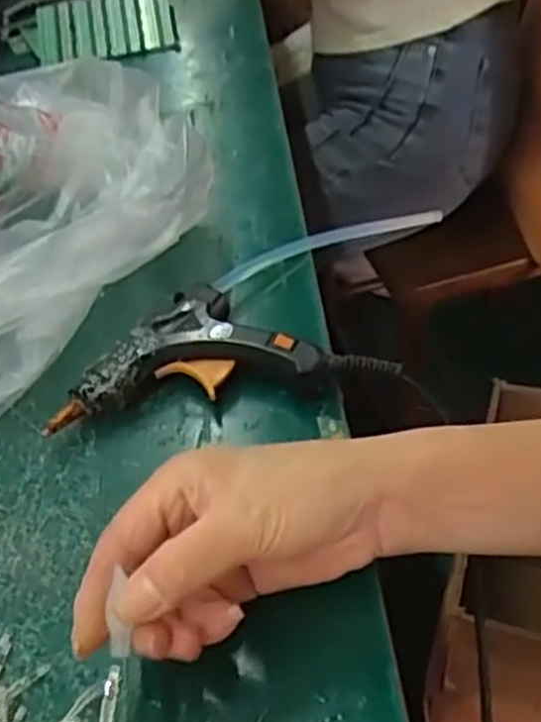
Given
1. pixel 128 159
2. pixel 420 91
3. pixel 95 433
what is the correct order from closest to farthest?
pixel 95 433 < pixel 128 159 < pixel 420 91

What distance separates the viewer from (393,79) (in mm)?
943

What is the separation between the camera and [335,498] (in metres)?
0.278

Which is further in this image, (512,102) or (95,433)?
(512,102)

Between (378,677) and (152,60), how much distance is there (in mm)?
607

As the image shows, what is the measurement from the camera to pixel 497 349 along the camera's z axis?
131.3 centimetres

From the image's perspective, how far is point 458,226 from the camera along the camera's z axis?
3.508ft

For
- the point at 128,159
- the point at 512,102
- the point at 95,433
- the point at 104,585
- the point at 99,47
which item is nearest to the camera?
the point at 104,585

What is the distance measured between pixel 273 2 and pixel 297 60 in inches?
7.61

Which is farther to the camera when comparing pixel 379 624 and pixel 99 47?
pixel 99 47

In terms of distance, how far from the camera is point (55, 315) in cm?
42.0

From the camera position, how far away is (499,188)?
1110 millimetres

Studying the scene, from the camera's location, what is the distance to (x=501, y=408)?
91.4 centimetres

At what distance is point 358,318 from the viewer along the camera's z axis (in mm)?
1266

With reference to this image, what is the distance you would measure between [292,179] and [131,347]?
19.0cm

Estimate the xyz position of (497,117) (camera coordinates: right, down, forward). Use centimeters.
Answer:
(28.5, -30.3, 103.5)

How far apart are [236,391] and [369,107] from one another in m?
0.649

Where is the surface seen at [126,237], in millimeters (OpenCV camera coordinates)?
(-78, -66, 430)

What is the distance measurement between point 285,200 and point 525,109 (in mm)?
686

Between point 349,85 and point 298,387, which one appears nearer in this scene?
point 298,387

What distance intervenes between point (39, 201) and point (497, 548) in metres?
0.383

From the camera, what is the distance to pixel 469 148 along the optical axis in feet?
3.348

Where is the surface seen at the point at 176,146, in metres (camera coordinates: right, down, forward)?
(-0.057, -0.129, 0.489)
